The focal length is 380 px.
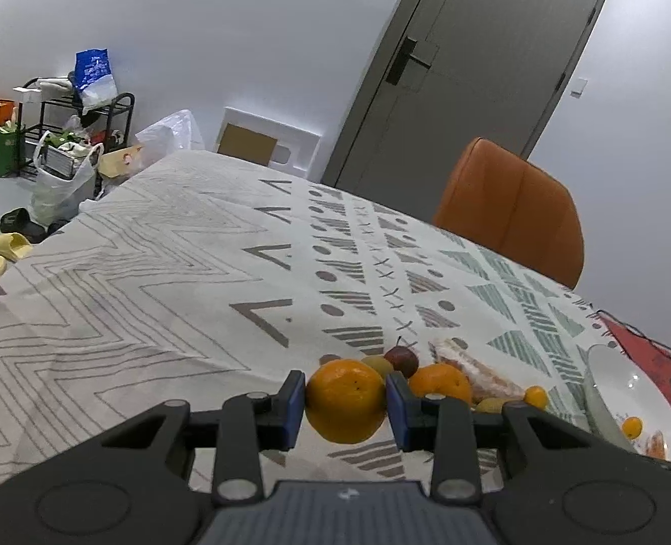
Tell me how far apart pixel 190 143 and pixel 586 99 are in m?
1.668

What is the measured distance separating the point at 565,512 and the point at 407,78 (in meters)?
1.638

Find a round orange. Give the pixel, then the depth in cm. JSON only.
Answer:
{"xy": [345, 399], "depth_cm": 12.5}

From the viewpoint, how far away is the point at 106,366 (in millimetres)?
164

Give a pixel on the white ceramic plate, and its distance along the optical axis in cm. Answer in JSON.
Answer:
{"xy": [618, 383], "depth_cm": 33.5}

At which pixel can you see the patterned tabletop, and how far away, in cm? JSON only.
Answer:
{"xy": [150, 283], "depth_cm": 22.3}

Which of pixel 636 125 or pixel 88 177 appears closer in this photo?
pixel 636 125

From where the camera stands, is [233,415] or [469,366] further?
[469,366]

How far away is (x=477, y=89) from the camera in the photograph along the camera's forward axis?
4.674 feet

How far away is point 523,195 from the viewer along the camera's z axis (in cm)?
78.1

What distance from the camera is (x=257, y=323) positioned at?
23.1 cm

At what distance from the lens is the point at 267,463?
159 mm

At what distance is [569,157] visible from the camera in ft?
4.224

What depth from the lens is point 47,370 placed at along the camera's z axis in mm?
143

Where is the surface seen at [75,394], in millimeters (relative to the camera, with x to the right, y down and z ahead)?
(-127, 57, 143)

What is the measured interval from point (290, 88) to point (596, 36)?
1459 millimetres

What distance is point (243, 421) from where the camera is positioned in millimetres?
84

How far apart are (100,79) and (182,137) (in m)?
0.530

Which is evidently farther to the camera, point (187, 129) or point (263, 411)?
point (187, 129)

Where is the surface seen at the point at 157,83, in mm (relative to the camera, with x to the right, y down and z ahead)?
(-795, -846, 1378)
